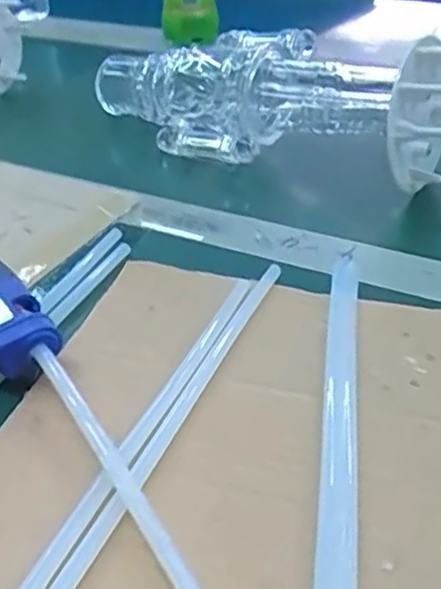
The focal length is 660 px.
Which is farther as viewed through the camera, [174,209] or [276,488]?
[174,209]

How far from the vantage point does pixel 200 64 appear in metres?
0.555

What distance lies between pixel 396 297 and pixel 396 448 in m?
0.105

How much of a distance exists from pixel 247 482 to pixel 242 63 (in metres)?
0.359

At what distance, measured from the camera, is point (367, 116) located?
18.31 inches

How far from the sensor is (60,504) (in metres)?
0.258

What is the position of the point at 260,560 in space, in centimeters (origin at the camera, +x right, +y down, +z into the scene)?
(1.4, 9.1, 23.5)

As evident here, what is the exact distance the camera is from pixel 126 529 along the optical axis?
0.795 ft

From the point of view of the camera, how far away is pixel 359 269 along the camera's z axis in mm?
375

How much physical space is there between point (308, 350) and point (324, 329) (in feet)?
0.059

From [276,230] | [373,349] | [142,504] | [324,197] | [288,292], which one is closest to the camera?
[142,504]

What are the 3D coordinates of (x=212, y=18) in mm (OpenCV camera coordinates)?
(-9, -324, 750)

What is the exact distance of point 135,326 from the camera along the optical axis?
347 mm

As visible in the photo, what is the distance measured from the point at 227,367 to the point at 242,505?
0.075 meters

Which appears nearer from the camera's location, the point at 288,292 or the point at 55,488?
the point at 55,488

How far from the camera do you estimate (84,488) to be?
0.264 m

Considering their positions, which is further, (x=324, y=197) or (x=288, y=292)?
(x=324, y=197)

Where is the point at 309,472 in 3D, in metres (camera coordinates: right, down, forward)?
(0.035, 0.069, 0.262)

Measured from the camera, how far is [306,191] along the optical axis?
58.2cm

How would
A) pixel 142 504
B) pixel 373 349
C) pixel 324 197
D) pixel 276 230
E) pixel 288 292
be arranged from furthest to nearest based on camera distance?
pixel 324 197 > pixel 276 230 > pixel 288 292 > pixel 373 349 > pixel 142 504

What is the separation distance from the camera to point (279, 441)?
0.278m

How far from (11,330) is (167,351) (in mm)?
78

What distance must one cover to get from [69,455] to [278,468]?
86 mm
